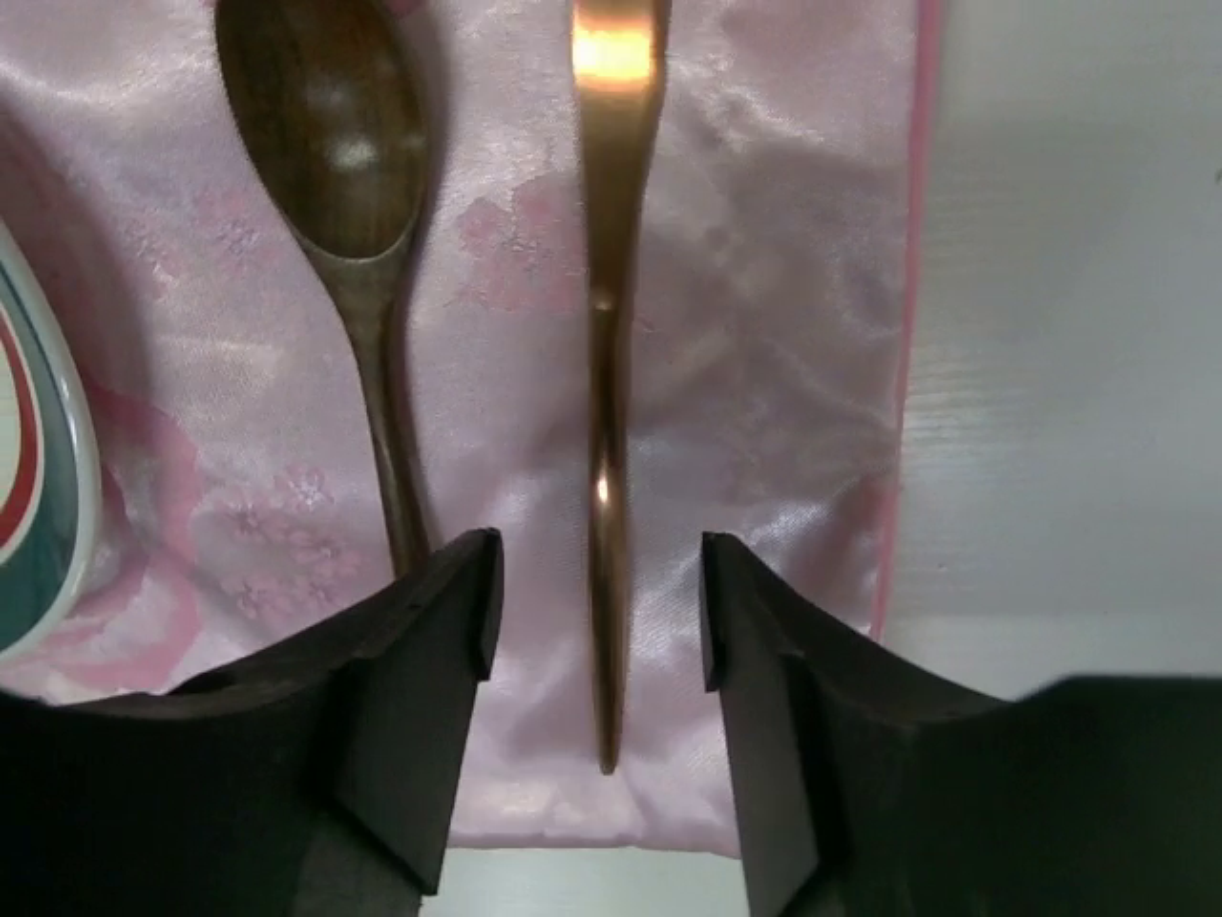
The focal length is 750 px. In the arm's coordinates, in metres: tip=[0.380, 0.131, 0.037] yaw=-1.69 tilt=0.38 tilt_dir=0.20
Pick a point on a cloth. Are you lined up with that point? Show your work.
Cloth: at (201, 325)
Going straight down, the gripper lands at: (611, 504)
Gap right in the image ≈ -0.083 m
Gap up in the image ≈ 0.038 m
Image right, in the arm's axes = (cos(yaw), sin(yaw)) = (cos(-1.69), sin(-1.69)) = (-0.119, -0.993)
Image up, in the arm's axes = (-sin(yaw), cos(yaw)) = (0.993, -0.119)
Move = gap right × image right + gap up × image up = -0.083 × (-0.119, -0.993) + 0.038 × (0.993, -0.119) = (0.048, 0.078) m
Target = tip + move = (0.380, 0.131) + (0.048, 0.078) = (0.428, 0.209) m
Length of the move = √(0.048² + 0.078²) = 0.092 m
Lined up (within 0.02 m)? 0.092 ≥ 0.02, so no
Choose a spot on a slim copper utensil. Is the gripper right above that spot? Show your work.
Slim copper utensil: at (617, 33)
Going straight down, the gripper lands at: (611, 504)
Gap right in the image ≈ 0.002 m
Gap up in the image ≈ 0.090 m
Image right, in the arm's axes = (cos(yaw), sin(yaw)) = (cos(-1.69), sin(-1.69)) = (-0.119, -0.993)
Image up, in the arm's axes = (-sin(yaw), cos(yaw)) = (0.993, -0.119)
Move = gap right × image right + gap up × image up = 0.002 × (-0.119, -0.993) + 0.090 × (0.993, -0.119) = (0.089, -0.013) m
Target = tip + move = (0.380, 0.131) + (0.089, -0.013) = (0.469, 0.118) m
Length of the move = √(0.089² + (-0.013)²) = 0.090 m
Lined up (within 0.02 m)? 0.090 ≥ 0.02, so no
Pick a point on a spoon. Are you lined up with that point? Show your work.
Spoon: at (319, 81)
Going straight down, the gripper lands at: (611, 504)
Gap right in the image ≈ -0.043 m
Gap up in the image ≈ 0.083 m
Image right, in the arm's axes = (cos(yaw), sin(yaw)) = (cos(-1.69), sin(-1.69)) = (-0.119, -0.993)
Image up, in the arm's axes = (-sin(yaw), cos(yaw)) = (0.993, -0.119)
Move = gap right × image right + gap up × image up = -0.043 × (-0.119, -0.993) + 0.083 × (0.993, -0.119) = (0.088, 0.033) m
Target = tip + move = (0.380, 0.131) + (0.088, 0.033) = (0.468, 0.164) m
Length of the move = √(0.088² + 0.033²) = 0.094 m
Lined up (within 0.02 m)? 0.094 ≥ 0.02, so no
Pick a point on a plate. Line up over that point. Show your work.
Plate: at (48, 447)
Going straight down, the gripper lands at: (611, 504)
Gap right in the image ≈ -0.120 m
Gap up in the image ≈ 0.014 m
Image right, in the arm's axes = (cos(yaw), sin(yaw)) = (cos(-1.69), sin(-1.69)) = (-0.119, -0.993)
Image up, in the arm's axes = (-sin(yaw), cos(yaw)) = (0.993, -0.119)
Move = gap right × image right + gap up × image up = -0.120 × (-0.119, -0.993) + 0.014 × (0.993, -0.119) = (0.028, 0.117) m
Target = tip + move = (0.380, 0.131) + (0.028, 0.117) = (0.408, 0.248) m
Length of the move = √(0.028² + 0.117²) = 0.120 m
Lined up already (within 0.02 m)? 0.120 ≥ 0.02, so no
